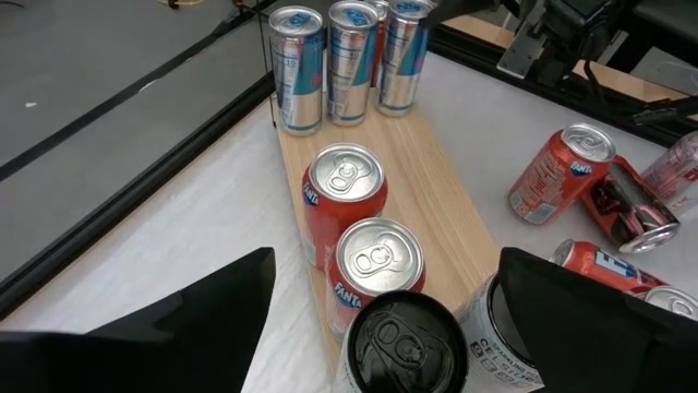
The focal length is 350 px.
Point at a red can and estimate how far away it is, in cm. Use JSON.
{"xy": [570, 164], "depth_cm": 35.8}
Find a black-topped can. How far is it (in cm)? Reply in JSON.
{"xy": [404, 355], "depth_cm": 15.4}
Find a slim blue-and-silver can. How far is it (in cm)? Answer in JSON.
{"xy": [297, 37], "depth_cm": 33.1}
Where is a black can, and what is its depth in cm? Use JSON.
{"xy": [634, 217], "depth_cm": 39.8}
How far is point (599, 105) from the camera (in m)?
0.571
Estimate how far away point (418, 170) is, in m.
0.424
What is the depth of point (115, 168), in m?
1.523
